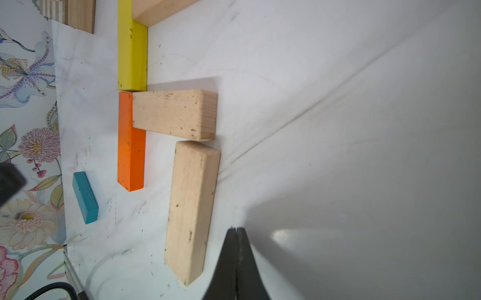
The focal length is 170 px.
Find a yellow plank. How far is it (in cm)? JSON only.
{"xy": [132, 31], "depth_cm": 14.1}
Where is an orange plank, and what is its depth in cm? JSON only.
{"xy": [129, 165], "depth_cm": 15.7}
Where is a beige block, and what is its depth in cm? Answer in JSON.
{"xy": [151, 11], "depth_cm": 13.0}
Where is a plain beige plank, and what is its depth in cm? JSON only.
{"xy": [174, 113], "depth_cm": 11.3}
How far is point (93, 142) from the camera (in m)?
0.268
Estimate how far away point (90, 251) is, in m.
0.306
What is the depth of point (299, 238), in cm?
8.2
